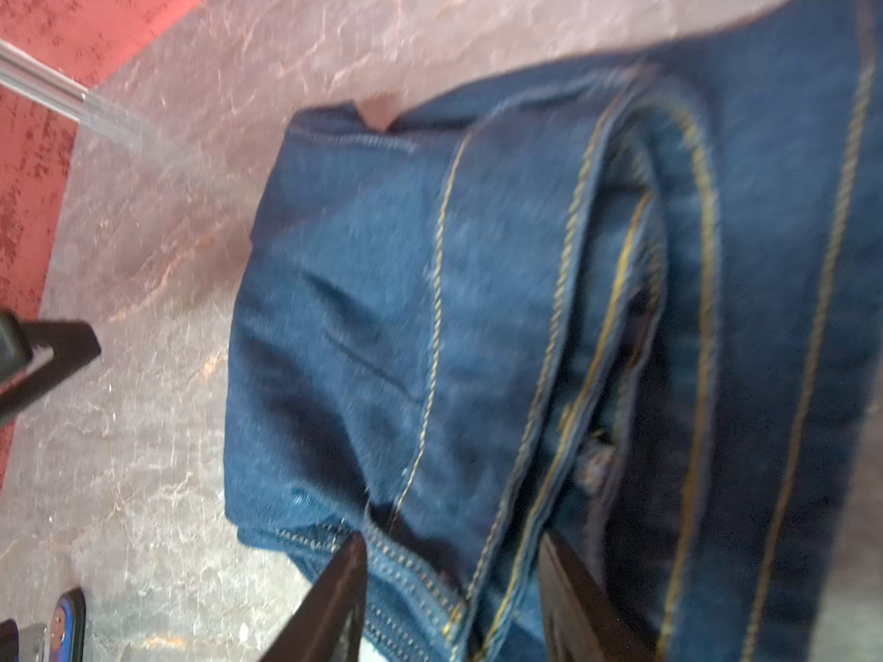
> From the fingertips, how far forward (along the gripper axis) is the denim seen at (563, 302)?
3.1 centimetres
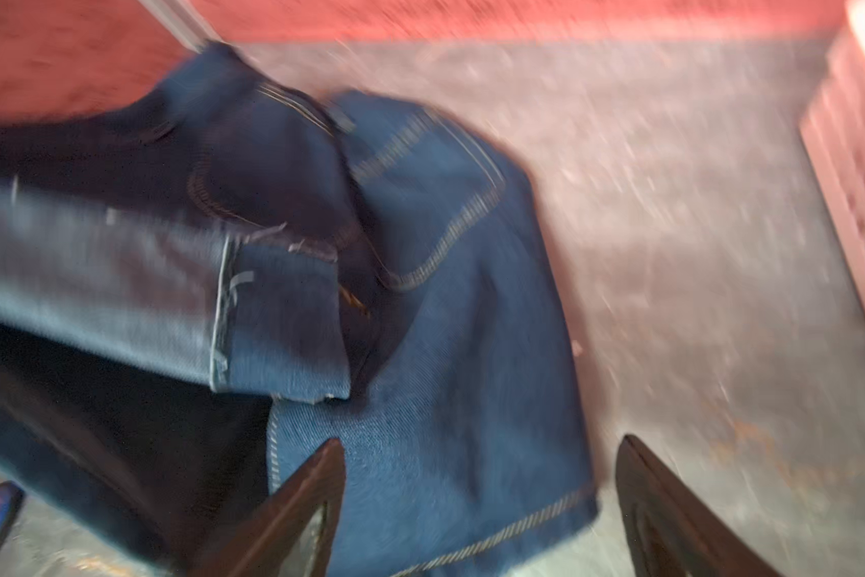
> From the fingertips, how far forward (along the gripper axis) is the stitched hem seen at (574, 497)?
4.6 centimetres
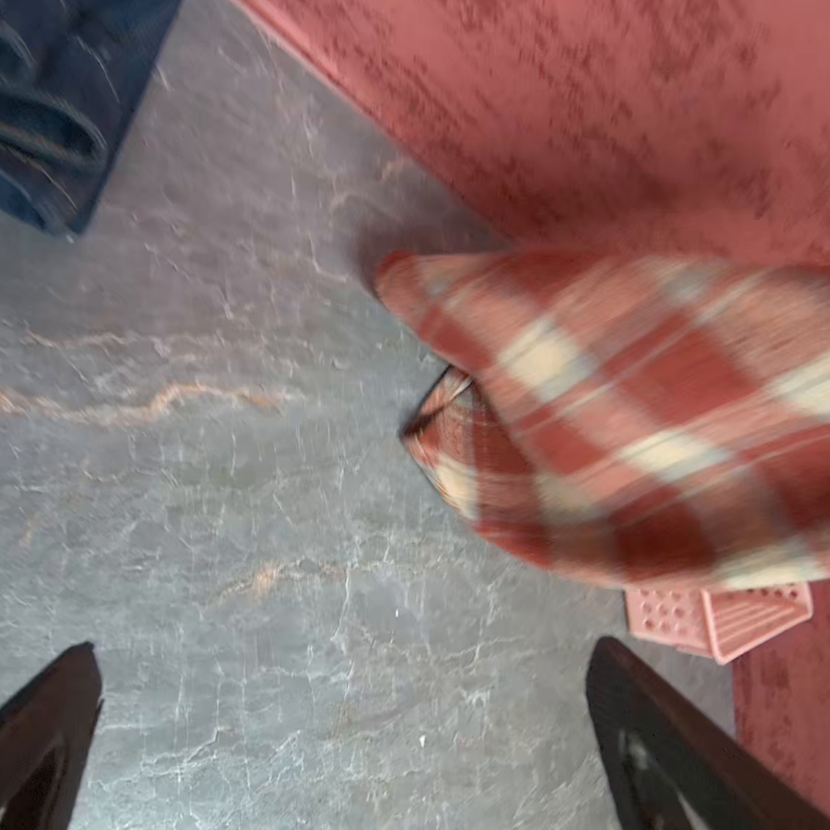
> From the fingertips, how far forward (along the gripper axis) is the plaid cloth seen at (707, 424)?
17.6 centimetres
